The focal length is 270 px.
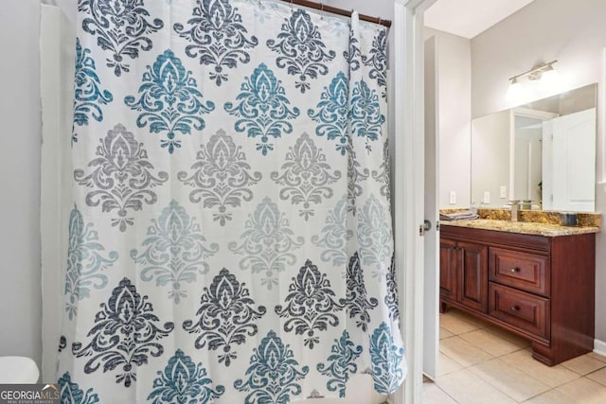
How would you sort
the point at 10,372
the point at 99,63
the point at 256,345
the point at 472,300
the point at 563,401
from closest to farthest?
the point at 10,372 < the point at 99,63 < the point at 256,345 < the point at 563,401 < the point at 472,300

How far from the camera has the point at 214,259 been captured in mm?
1069

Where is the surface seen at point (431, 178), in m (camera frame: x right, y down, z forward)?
(0.76, -0.14, 1.61)

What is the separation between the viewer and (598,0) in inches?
76.2

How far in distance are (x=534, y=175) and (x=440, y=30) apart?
1.70m

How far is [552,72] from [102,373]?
347cm

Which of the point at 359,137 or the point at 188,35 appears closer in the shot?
the point at 188,35

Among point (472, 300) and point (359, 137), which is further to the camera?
point (472, 300)

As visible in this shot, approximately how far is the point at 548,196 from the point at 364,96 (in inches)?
83.6

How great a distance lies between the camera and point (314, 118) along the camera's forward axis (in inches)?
47.3

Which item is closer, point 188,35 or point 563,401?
point 188,35

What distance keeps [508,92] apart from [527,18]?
62 centimetres

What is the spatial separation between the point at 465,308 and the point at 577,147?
155 centimetres

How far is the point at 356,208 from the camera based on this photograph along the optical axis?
1253 mm

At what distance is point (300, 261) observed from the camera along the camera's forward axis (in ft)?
3.87

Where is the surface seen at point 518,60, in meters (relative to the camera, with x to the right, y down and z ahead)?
(1.99, -1.31, 2.51)

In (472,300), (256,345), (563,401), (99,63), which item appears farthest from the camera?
(472,300)

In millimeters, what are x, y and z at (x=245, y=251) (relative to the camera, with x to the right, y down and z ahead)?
(-234, 201, 1109)

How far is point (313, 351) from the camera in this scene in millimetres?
1186

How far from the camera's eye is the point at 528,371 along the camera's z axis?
1.75 metres

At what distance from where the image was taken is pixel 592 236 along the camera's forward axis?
193 cm

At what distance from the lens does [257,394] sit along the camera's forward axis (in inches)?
43.6

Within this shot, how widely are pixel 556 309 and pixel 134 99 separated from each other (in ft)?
8.59
